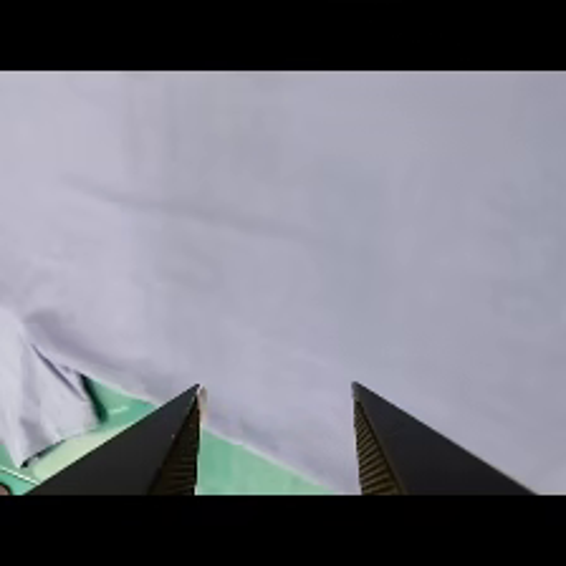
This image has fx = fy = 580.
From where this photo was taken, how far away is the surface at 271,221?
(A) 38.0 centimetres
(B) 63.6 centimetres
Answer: A
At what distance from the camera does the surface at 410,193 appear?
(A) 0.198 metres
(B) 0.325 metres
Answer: B
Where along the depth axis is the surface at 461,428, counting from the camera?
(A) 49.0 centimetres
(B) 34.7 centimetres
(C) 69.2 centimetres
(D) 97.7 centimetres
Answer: B
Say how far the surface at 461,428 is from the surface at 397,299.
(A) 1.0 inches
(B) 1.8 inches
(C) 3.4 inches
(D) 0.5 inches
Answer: C
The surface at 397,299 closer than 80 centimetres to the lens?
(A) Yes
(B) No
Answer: A
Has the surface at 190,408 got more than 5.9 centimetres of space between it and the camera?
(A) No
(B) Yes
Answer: B
